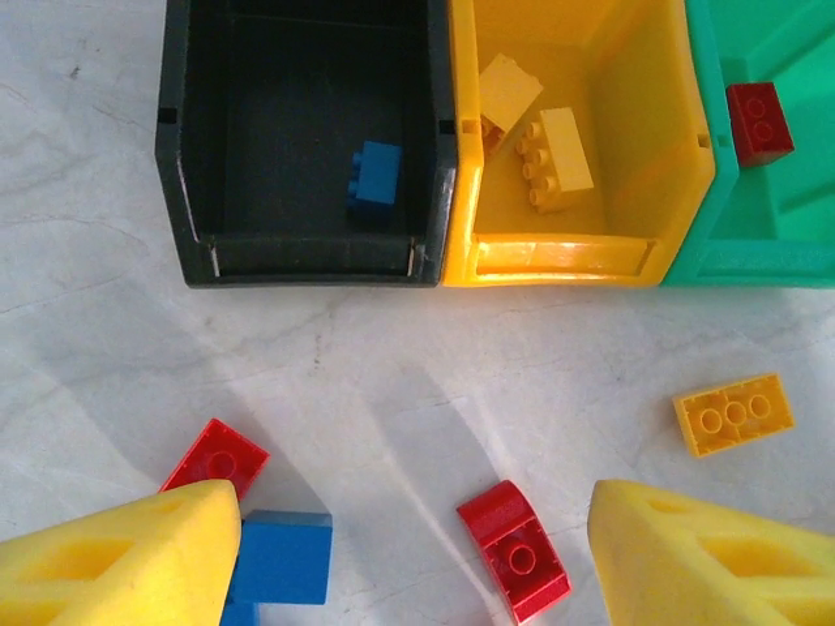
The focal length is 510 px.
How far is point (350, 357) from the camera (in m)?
0.270
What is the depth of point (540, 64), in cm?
32.1
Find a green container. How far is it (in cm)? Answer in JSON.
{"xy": [784, 221], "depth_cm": 32.2}
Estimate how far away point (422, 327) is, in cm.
27.9
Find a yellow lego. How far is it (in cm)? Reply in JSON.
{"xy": [720, 417], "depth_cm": 27.4}
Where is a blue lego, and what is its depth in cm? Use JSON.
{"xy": [372, 188], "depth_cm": 25.4}
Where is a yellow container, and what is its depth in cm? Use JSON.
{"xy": [609, 59], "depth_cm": 30.0}
